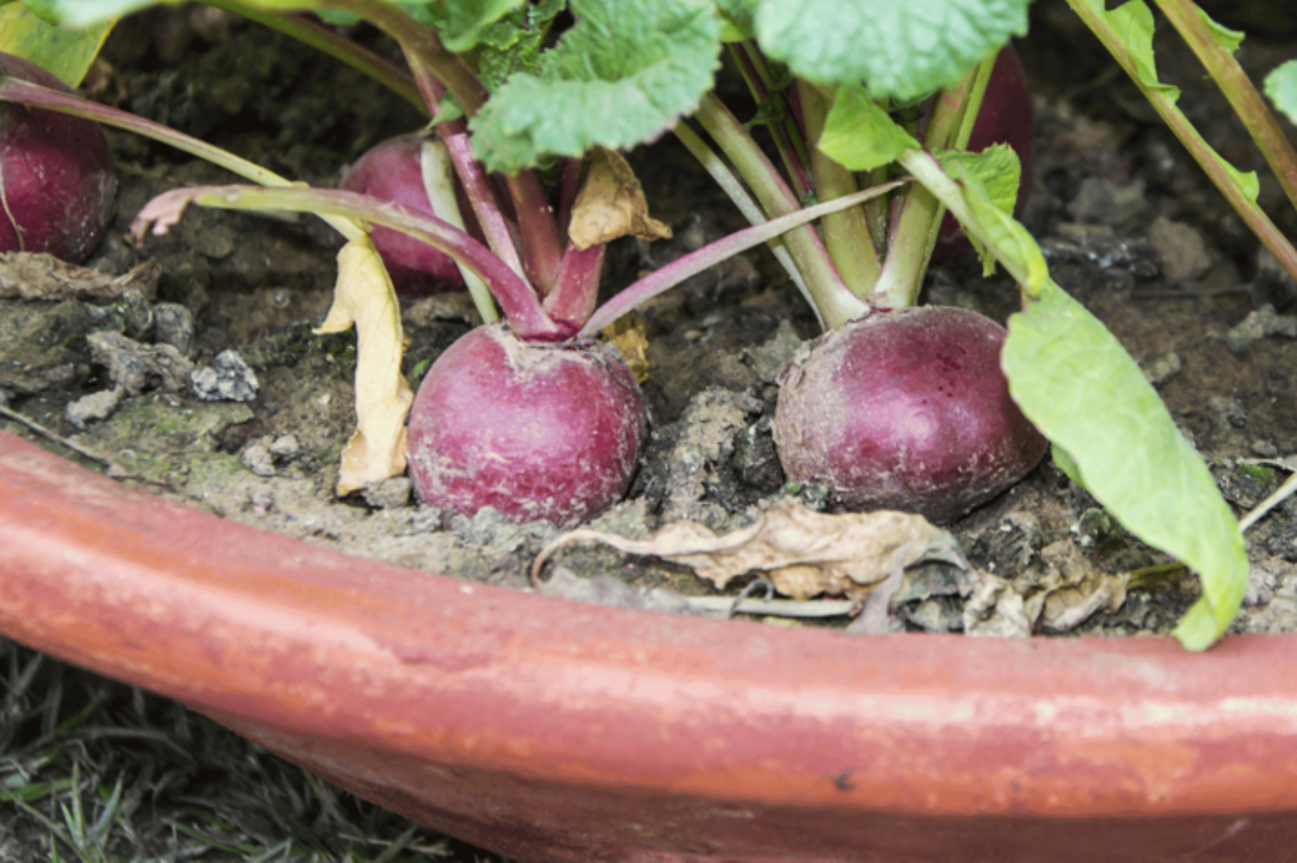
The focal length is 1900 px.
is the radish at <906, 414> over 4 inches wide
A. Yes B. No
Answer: B.
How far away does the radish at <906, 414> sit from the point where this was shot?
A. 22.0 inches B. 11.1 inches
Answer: B.
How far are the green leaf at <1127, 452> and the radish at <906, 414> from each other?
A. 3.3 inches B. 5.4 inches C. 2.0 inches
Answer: C.
